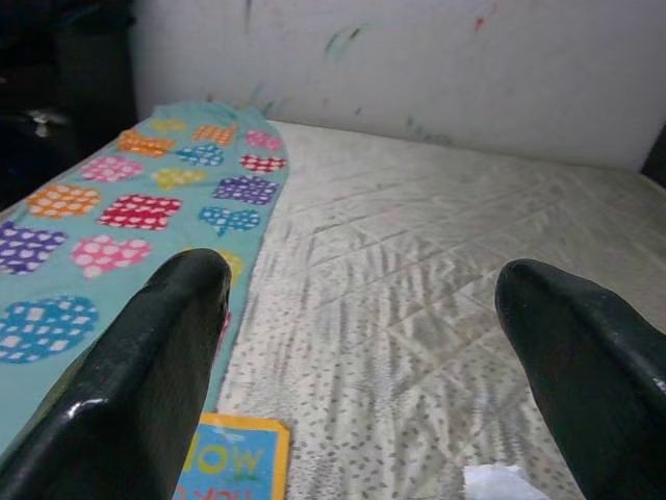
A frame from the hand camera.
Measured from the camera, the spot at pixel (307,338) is 62.6 centimetres away.
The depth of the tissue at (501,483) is 44.5 centimetres.
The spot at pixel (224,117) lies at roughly 135.2 centimetres from the camera.
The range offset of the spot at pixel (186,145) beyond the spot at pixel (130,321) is 107.8 centimetres.
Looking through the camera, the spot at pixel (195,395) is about 8.2 centimetres away.
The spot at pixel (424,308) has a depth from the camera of 71.5 centimetres.
